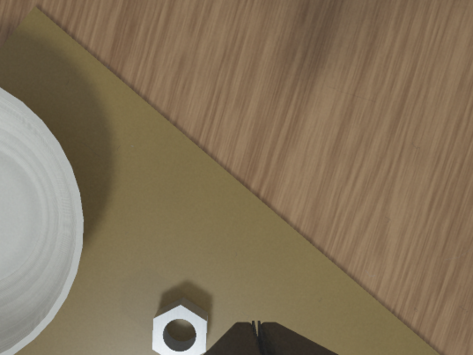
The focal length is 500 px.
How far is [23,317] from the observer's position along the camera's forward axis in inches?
9.02

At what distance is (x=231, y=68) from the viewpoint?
0.251 m

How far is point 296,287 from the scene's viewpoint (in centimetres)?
25.3

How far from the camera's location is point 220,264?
252 millimetres

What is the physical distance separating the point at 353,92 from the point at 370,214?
2.41 inches

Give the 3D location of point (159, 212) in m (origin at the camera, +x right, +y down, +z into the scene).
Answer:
(-0.039, 0.018, 0.251)

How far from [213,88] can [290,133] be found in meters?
0.044

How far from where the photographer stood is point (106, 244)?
251mm

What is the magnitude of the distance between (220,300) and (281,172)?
0.235 ft

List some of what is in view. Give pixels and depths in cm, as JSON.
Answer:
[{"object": "nut", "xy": [176, 346], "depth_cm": 24.6}]

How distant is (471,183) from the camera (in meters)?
0.255

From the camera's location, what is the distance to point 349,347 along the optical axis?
0.255 metres

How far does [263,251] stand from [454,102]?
0.120 m

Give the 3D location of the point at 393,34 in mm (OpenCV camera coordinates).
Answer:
(77, -71, 251)

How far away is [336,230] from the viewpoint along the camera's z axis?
0.255 m
